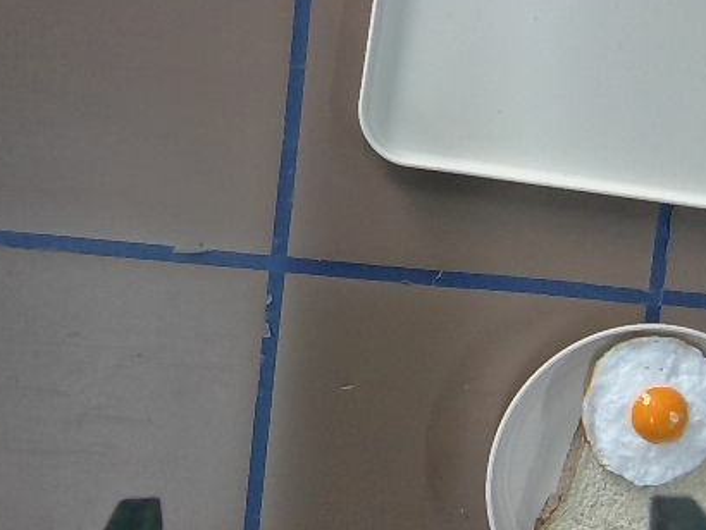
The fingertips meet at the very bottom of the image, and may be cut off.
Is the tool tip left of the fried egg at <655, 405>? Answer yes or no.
yes
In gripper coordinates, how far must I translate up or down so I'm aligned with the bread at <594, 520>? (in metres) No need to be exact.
0.16 down
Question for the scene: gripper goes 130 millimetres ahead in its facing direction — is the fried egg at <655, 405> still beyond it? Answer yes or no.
yes
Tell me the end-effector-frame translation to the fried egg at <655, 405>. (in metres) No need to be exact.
0.18 to the right; 0.08 down; 0.31 forward
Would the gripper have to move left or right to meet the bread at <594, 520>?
right
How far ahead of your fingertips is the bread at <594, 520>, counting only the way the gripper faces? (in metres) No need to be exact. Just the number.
0.32
